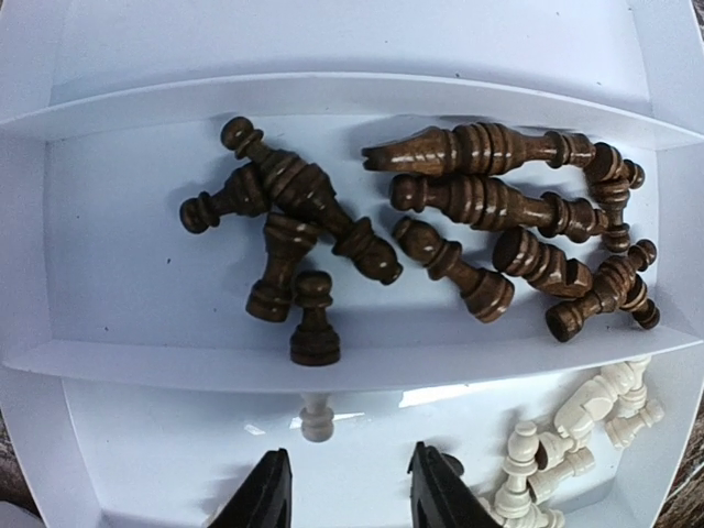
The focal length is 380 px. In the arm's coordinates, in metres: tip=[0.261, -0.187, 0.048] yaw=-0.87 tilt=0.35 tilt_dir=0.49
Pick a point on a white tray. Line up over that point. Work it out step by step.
White tray: at (77, 129)
Where the gripper would land: (343, 412)
Gap right in the picture ≈ -0.090 m
Gap up in the picture ≈ 0.102 m
Picture right, in the arm's axes = (cos(yaw), sin(yaw)) = (cos(-0.87), sin(-0.87)) = (0.645, -0.764)
Picture up, in the arm's axes = (-sin(yaw), cos(yaw)) = (0.764, 0.645)
Move = gap right × picture right + gap up × picture up = -0.090 × (0.645, -0.764) + 0.102 × (0.764, 0.645) = (0.020, 0.135) m
Goal = tip + move = (0.261, -0.187) + (0.020, 0.135) = (0.281, -0.052) m
Distance to move = √(0.020² + 0.135²) = 0.136 m
Lined up before the move (within 0.02 m)? 0.136 ≥ 0.02, so no
